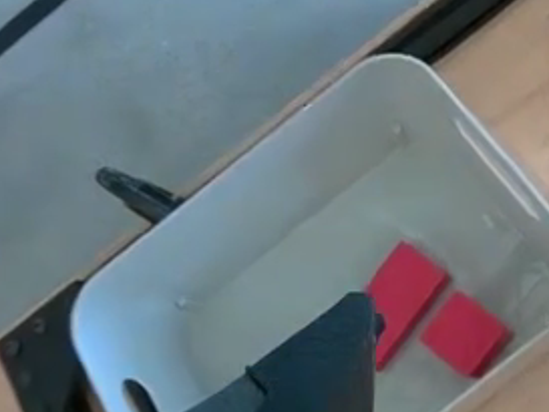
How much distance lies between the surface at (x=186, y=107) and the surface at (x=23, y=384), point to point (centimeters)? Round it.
Close to 106 cm.
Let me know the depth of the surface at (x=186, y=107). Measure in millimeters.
Close to 1402 mm.
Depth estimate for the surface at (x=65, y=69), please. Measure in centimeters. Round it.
156 cm or so.
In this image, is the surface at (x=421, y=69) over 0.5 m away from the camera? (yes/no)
no
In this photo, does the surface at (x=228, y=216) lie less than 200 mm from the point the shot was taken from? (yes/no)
no
